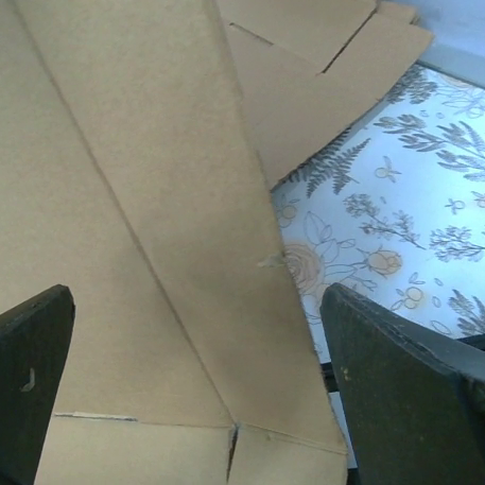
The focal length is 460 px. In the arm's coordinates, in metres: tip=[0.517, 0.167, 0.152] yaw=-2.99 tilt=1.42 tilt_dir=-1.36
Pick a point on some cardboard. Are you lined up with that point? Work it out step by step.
Cardboard: pixel (325, 45)
Going straight down, the gripper lands at: (287, 386)
Offset right in the picture ≈ 0.060 m
Offset up in the picture ≈ 0.252 m
Picture right, in the arm's axes = (cos(yaw), sin(yaw)) = (cos(-2.99), sin(-2.99)) = (-0.989, -0.151)
Picture up, in the arm's axes = (-sin(yaw), cos(yaw)) = (0.151, -0.989)
Move = offset right × picture right + offset up × picture up = 0.060 × (-0.989, -0.151) + 0.252 × (0.151, -0.989) = (-0.021, -0.258) m
Goal = tip + move = (0.517, 0.167) + (-0.021, -0.258) = (0.496, -0.091) m
Length of the move = √((-0.021)² + (-0.258)²) = 0.259 m
Lined up (within 0.02 m)? 0.259 ≥ 0.02, so no
